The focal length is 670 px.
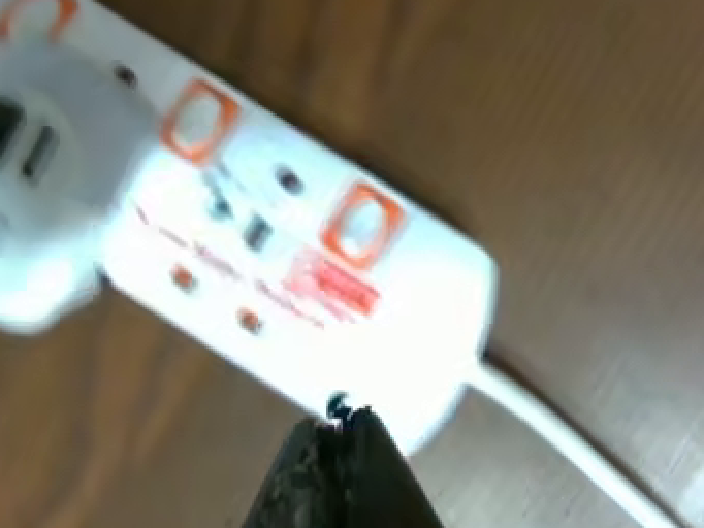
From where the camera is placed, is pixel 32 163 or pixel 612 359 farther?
pixel 612 359

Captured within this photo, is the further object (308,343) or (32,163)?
(308,343)

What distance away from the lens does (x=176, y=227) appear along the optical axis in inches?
7.00

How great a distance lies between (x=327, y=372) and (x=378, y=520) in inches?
4.71

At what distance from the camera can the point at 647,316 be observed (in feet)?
0.673

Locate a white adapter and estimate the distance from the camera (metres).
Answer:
(5, 203), 0.146 metres

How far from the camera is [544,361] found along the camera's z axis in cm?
20.8

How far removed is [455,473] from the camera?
0.216m

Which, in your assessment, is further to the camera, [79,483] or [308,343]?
[79,483]

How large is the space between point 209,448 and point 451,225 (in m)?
0.106

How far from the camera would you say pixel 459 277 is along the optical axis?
0.182 metres

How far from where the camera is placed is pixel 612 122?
0.641ft

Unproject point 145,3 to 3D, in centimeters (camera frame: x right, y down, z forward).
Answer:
(-6.2, -7.8, 19.3)

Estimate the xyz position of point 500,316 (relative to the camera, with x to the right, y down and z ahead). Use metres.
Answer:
(0.045, 0.016, 0.207)

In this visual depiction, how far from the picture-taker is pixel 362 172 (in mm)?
183

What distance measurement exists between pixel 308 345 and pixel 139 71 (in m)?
0.087

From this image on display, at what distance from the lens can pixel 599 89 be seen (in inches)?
7.63

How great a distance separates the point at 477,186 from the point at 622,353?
67mm
